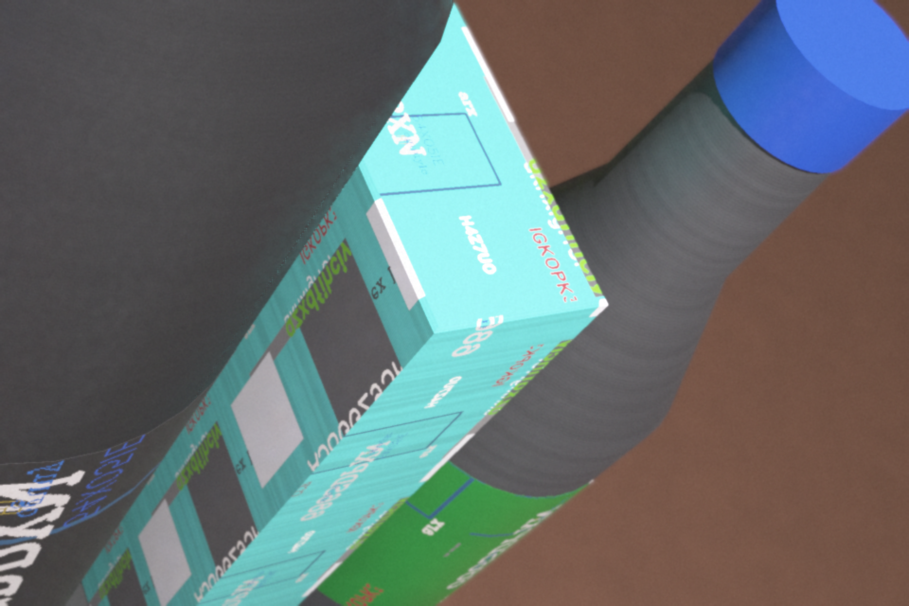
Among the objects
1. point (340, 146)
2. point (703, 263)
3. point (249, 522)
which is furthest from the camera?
point (249, 522)

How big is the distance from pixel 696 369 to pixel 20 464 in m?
1.715

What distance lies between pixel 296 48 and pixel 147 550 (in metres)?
0.198

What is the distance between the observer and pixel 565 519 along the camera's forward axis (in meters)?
1.605

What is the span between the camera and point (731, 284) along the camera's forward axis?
6.535 ft

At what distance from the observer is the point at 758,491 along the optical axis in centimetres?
178.4

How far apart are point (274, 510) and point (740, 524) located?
61.51 inches

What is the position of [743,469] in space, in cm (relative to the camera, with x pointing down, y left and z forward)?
(22.8, -39.6, 179.3)

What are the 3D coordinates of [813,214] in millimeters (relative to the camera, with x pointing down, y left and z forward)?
(-148, -601, 2189)

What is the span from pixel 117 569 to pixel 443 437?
116 millimetres

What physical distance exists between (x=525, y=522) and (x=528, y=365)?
0.244 feet

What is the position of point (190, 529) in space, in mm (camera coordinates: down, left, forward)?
(49, 57, 285)

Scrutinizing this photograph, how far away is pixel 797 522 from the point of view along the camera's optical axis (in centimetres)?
178.7

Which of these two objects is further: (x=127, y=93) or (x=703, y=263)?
(x=703, y=263)

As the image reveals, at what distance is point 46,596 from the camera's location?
255 mm

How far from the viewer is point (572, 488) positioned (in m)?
0.286

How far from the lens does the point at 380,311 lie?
0.212 metres

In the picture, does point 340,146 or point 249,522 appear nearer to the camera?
point 340,146

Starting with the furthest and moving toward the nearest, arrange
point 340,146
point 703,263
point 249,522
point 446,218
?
point 249,522 → point 703,263 → point 446,218 → point 340,146

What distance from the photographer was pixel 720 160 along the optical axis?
0.731 feet

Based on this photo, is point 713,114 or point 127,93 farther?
point 713,114

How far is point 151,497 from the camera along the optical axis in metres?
0.301

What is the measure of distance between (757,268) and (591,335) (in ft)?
6.064
